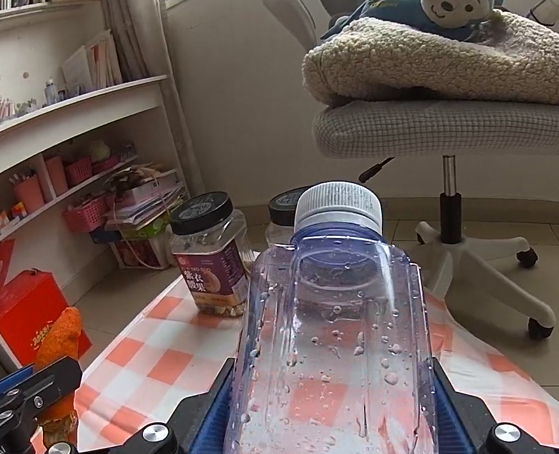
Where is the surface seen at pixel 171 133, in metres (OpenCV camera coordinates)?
(-0.461, -0.403, 1.396)

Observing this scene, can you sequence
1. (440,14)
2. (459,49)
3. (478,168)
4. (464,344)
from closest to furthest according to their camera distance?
(464,344) < (459,49) < (440,14) < (478,168)

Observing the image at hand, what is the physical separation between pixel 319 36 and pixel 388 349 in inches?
32.26

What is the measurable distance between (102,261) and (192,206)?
124.4 centimetres

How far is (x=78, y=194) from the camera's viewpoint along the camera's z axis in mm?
1367

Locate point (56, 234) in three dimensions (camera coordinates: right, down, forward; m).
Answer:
(-0.971, -0.008, 1.283)

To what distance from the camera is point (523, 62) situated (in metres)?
0.348

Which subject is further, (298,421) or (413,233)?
(413,233)

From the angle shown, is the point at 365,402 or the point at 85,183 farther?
the point at 85,183

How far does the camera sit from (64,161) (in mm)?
1224

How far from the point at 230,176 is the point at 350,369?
1.432 meters

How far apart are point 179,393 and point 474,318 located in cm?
66.4

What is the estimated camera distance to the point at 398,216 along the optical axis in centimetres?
126.8

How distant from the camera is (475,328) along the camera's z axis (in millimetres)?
670

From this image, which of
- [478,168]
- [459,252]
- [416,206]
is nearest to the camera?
[459,252]

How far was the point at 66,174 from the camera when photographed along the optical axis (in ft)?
3.987

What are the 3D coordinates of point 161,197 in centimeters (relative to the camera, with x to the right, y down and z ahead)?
(-47.4, -12.7, 133.8)

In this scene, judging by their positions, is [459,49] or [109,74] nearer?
[459,49]

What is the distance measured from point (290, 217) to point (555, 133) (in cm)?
38.4

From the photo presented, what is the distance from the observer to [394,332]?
86 millimetres

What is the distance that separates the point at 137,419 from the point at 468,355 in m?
0.407

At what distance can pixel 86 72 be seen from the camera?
1213 mm

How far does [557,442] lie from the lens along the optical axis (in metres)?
0.193
